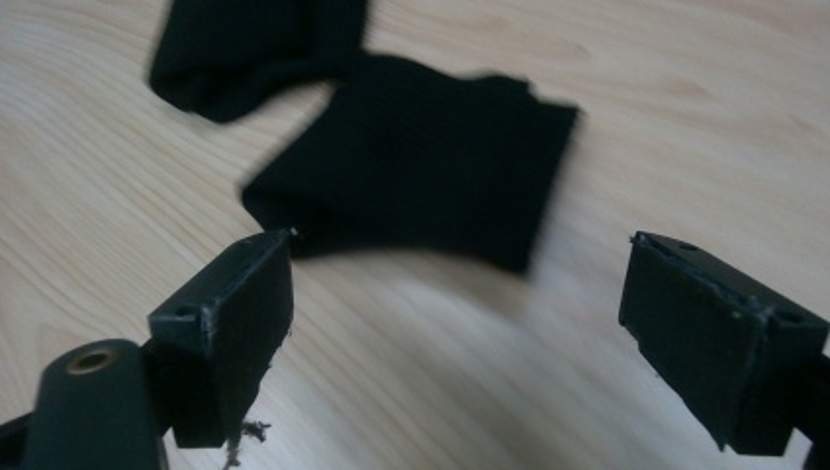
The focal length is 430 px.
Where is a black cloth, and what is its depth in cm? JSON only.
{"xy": [419, 169], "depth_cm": 15.5}
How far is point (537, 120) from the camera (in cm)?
16.5
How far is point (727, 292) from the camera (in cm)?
6.7
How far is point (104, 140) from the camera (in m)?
0.203
